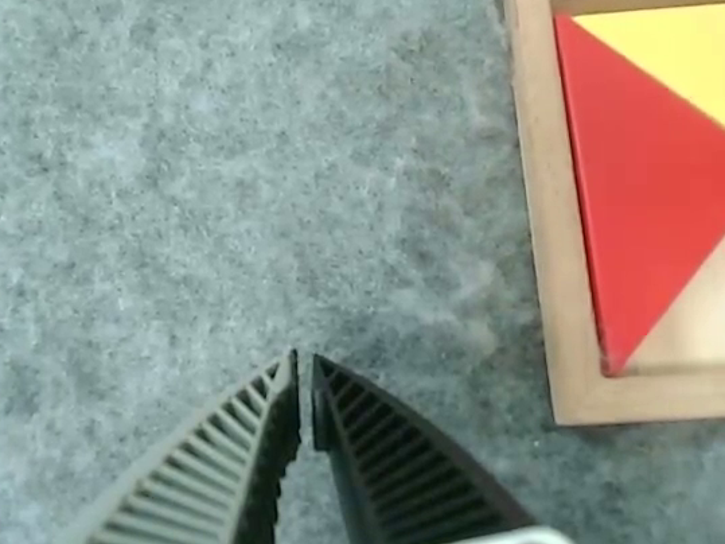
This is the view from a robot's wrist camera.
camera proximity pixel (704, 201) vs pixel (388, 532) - Pixel (388, 532).
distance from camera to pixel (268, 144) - 5.9 inches.
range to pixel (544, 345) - 5.3 inches.
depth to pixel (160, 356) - 5.5 inches.
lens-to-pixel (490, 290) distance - 5.5 inches.
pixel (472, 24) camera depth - 6.1 inches.
